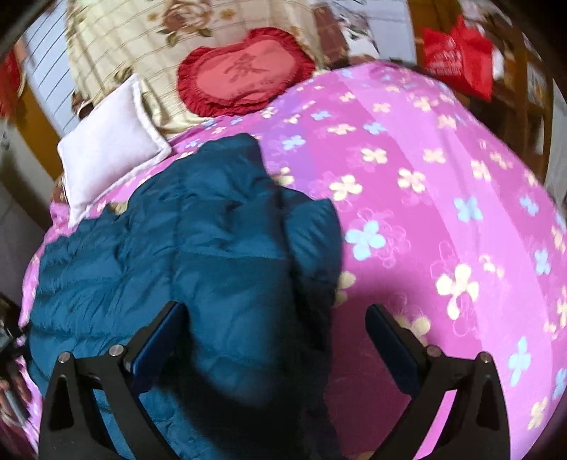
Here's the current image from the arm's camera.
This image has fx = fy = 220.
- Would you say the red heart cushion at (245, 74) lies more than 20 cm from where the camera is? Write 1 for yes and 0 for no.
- 1
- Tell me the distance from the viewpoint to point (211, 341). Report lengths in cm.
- About 9.7 cm
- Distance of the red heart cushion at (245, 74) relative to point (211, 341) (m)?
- About 0.701 m
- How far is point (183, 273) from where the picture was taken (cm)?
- About 12.4 cm
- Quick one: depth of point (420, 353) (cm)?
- About 6.1 cm
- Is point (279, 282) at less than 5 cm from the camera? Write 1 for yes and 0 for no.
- 0
